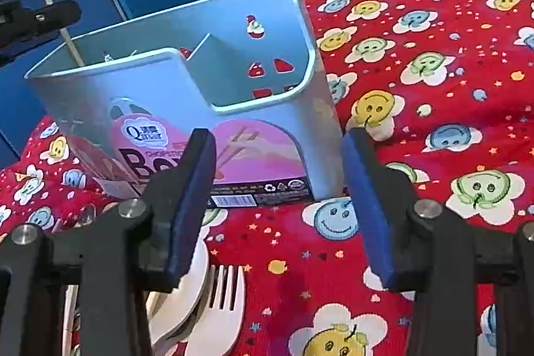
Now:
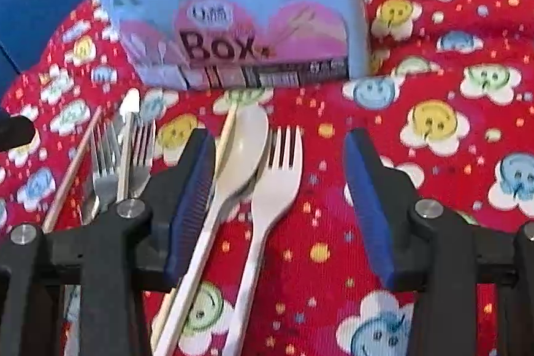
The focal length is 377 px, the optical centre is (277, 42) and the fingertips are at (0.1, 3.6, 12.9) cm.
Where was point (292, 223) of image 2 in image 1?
out of view
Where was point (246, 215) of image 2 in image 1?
out of view
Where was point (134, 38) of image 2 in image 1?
[81, 152]
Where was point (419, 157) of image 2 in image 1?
[386, 305]
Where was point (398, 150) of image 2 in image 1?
[360, 295]
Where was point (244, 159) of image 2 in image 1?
[182, 299]
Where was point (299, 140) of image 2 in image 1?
[242, 281]
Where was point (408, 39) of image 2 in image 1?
[391, 140]
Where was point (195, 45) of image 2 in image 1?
[138, 163]
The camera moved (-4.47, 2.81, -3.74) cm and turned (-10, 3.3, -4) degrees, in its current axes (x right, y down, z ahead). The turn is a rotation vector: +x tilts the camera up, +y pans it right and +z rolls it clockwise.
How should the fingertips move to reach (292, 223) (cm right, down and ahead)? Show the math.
Same point in image 1: out of view, so can't triangulate
Estimated depth ≈ 17.2 cm
Right of the camera ≈ 0.8 cm
Down from the camera ≈ 9.0 cm
Offset = (right, down, depth) - fingertips = (0.8, 9.0, 17.2) - (0.1, 3.6, 12.9) = (0.7, 5.4, 4.3) cm
Between the fingers? no
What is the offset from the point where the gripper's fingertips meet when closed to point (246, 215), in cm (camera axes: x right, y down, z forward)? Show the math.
Same point in image 1: out of view, so can't triangulate
Estimated depth ≈ 18.2 cm
Right of the camera ≈ -1.6 cm
Down from the camera ≈ 9.0 cm
Offset = (right, down, depth) - fingertips = (-1.6, 9.0, 18.2) - (0.1, 3.6, 12.9) = (-1.7, 5.4, 5.3) cm
Between the fingers? no
